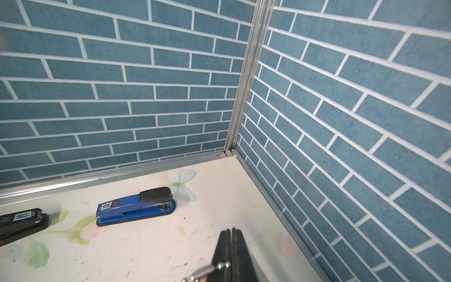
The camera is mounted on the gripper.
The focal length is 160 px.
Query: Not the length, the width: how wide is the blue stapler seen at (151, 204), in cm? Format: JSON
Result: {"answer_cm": 5.5}
